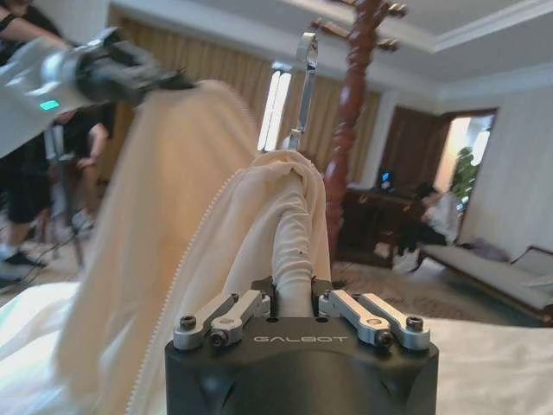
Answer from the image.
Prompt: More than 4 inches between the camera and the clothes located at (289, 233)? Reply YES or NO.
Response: YES

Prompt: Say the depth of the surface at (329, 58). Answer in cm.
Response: 435.1 centimeters

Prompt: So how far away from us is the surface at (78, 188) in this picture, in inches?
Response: 113.8 inches

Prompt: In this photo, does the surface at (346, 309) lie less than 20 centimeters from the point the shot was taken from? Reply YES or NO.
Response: YES

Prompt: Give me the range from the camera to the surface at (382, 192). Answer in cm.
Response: 356.1 centimeters

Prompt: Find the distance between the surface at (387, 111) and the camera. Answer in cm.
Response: 474.4 centimeters

